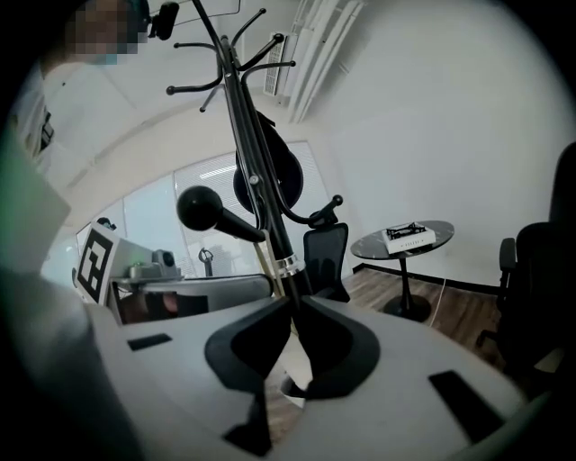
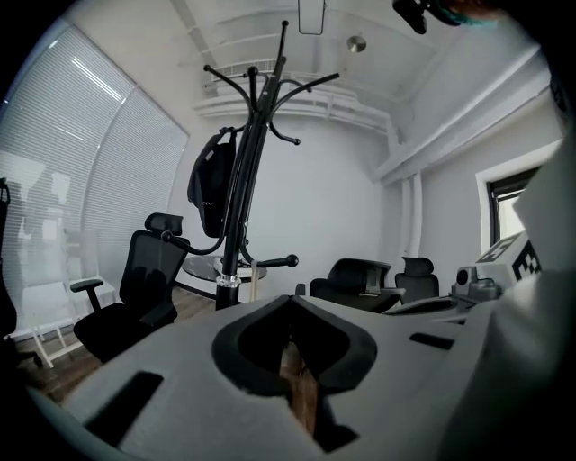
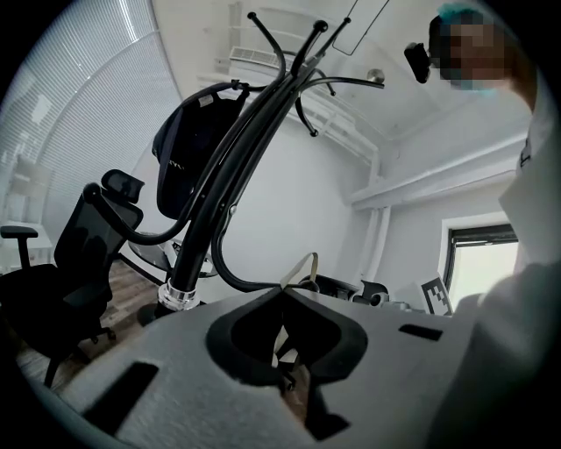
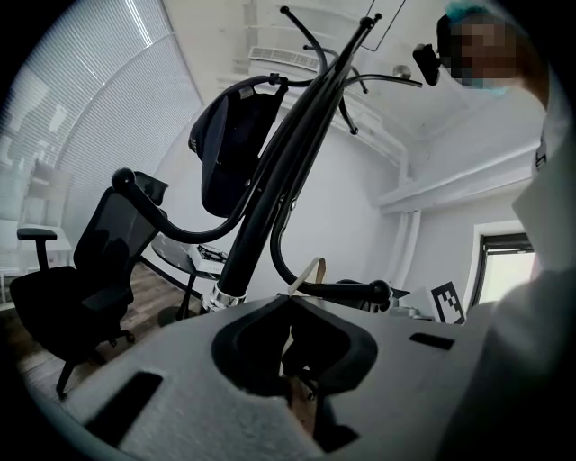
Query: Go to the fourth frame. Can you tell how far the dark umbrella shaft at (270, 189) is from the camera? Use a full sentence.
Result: The camera's distance to the dark umbrella shaft at (270, 189) comes out to 13 cm.
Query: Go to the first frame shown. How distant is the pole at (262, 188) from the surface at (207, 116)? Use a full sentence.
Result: The estimated distance from the pole at (262, 188) to the surface at (207, 116) is 272 cm.
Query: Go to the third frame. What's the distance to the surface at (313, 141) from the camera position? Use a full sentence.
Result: From where the picture was taken, the surface at (313, 141) is about 183 cm away.
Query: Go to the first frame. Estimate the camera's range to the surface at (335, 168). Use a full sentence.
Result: The surface at (335, 168) appears at a camera distance of 212 cm.
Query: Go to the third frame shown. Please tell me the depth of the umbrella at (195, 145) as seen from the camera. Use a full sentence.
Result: From where the picture was taken, the umbrella at (195, 145) is about 21 cm away.
